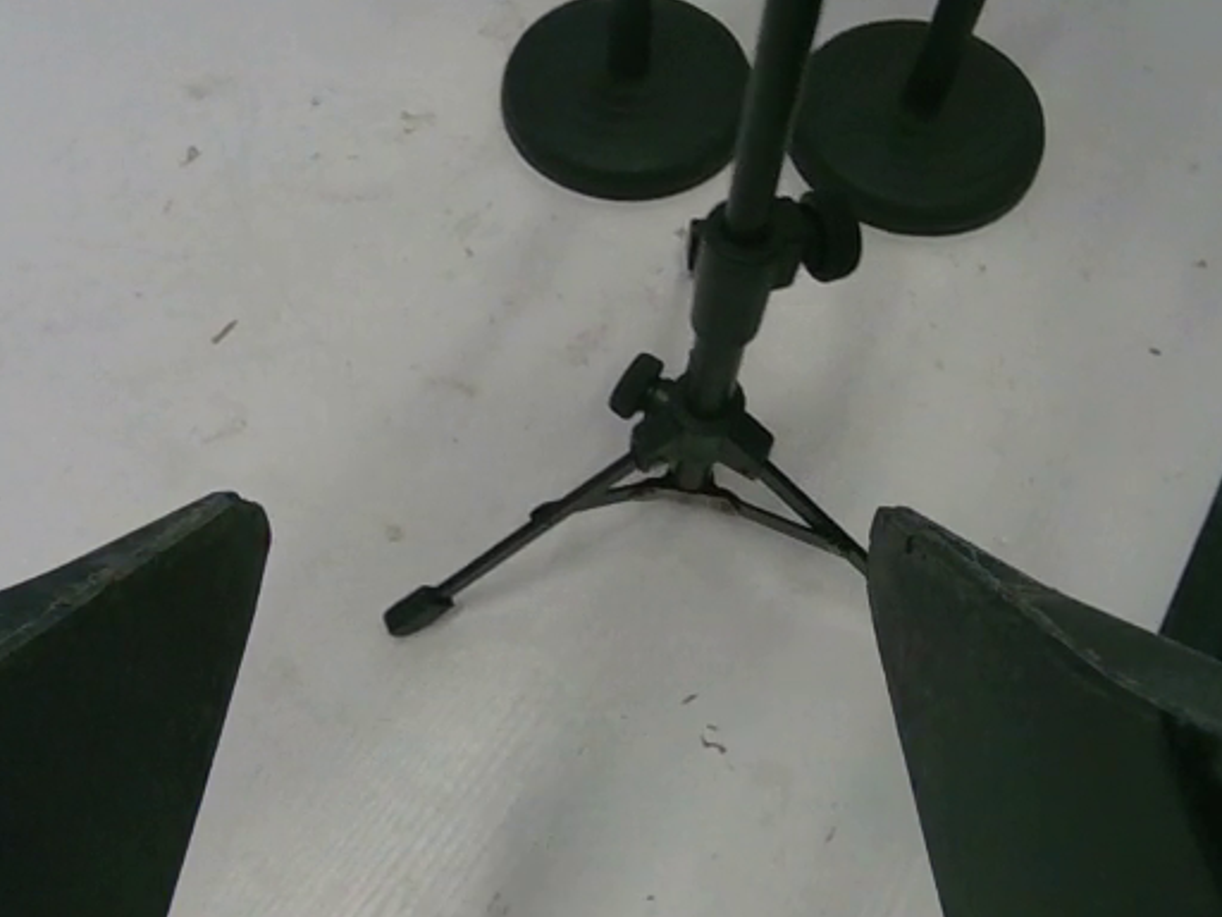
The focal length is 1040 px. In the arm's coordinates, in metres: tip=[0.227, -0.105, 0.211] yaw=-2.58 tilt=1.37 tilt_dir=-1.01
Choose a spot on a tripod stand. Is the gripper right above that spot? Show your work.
Tripod stand: at (767, 237)
Going straight down, the gripper lands at: (576, 755)
Gap right in the image ≈ 0.044 m
Gap up in the image ≈ 0.086 m
Image right, in the arm's axes = (cos(yaw), sin(yaw)) = (cos(-2.58), sin(-2.58)) = (-0.846, -0.533)
Image up, in the arm's axes = (-sin(yaw), cos(yaw)) = (0.533, -0.846)
Move = gap right × image right + gap up × image up = 0.044 × (-0.846, -0.533) + 0.086 × (0.533, -0.846) = (0.009, -0.096) m
Target = tip + move = (0.227, -0.105) + (0.009, -0.096) = (0.236, -0.201) m
Distance to move = √(0.009² + (-0.096)²) = 0.096 m
Lined up (within 0.02 m)? 0.096 ≥ 0.02, so no
